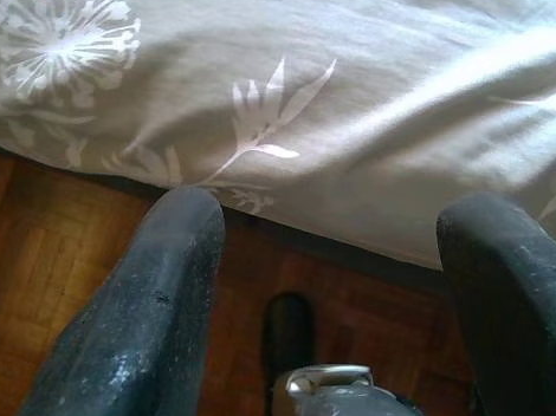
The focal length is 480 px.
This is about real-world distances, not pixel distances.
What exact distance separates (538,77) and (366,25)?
0.291ft

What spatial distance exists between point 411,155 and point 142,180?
0.534ft

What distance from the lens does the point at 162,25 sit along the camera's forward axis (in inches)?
9.39

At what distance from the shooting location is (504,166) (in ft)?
0.756

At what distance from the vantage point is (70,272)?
0.701m

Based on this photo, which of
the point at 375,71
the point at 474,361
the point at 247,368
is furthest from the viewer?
the point at 247,368

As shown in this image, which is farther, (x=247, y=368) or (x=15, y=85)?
(x=247, y=368)

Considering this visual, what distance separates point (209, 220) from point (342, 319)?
624mm

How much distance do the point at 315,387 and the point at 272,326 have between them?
146 mm

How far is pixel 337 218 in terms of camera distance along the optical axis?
0.935 ft

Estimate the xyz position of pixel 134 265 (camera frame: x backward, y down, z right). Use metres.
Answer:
(-0.069, 0.008, -0.021)

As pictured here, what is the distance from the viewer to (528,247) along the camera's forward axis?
7.3cm

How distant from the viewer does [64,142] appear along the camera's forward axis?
29.3cm

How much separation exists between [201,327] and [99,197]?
0.671 meters

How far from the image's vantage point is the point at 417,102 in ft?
0.757

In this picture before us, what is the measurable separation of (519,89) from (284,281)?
50.4 centimetres

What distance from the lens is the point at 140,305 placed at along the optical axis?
0.063 m

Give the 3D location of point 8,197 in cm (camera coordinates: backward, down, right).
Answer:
(-70.6, -1.5, -39.3)

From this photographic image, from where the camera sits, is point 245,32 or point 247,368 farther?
point 247,368

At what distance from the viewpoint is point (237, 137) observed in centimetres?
25.5

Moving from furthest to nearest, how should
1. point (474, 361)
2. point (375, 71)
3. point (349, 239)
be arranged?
point (349, 239) > point (375, 71) > point (474, 361)

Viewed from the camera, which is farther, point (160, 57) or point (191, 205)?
point (160, 57)

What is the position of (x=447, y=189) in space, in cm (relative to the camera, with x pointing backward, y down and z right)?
(-24.2, -0.9, 8.7)
